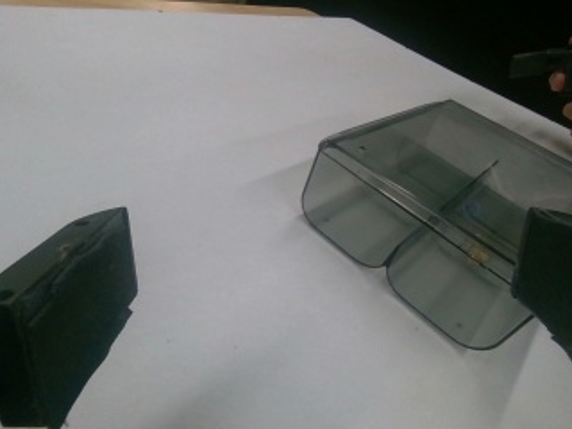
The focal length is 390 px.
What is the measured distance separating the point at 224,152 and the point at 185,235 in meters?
0.08

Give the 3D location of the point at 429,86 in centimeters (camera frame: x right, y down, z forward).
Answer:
(19.5, -17.3, 52.6)

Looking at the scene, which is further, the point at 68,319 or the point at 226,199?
the point at 226,199

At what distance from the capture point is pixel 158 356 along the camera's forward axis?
141 mm

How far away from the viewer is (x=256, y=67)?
1.290 feet

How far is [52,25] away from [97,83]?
0.11 metres

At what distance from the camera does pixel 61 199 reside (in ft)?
0.60

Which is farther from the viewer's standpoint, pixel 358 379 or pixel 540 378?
pixel 540 378

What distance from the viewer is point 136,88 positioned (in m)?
0.29

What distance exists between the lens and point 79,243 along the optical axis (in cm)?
6.9

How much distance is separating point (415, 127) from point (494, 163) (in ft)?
0.24

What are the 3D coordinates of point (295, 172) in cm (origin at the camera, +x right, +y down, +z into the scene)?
(0.7, -2.9, 26.5)

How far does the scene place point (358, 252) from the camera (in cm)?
20.8

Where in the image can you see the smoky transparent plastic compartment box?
(449, 210)

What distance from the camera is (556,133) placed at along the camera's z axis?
530 mm

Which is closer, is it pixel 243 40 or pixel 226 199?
pixel 226 199

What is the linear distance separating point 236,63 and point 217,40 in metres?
0.06

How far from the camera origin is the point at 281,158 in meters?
0.27
